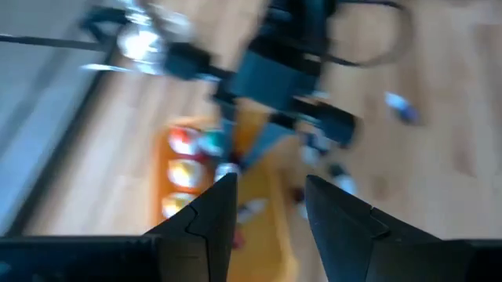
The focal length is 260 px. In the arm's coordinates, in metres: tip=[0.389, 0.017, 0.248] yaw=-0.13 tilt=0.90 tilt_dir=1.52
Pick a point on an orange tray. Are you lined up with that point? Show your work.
Orange tray: pixel (262, 262)
Where the gripper would land if lowered vertically: (281, 257)
Offset right in the image: about -0.023 m
Offset up in the image: about -0.005 m
Image right, in the arm's axes = (cos(yaw), sin(yaw)) = (cos(-0.13), sin(-0.13)) = (0.992, -0.130)
Image up, in the arm's axes = (-sin(yaw), cos(yaw)) = (0.130, 0.992)
Move = offset right * image right + offset up * image up = -0.023 * (0.992, -0.130) + (-0.005) * (0.130, 0.992) = (-0.023, -0.002) m
Target = tip + move = (0.389, 0.017) + (-0.023, -0.002) = (0.366, 0.015) m
Distance to move = sqrt((-0.023)^2 + (-0.002)^2) = 0.023 m
Lined up (within 0.02 m)? 0.023 >= 0.02, so no
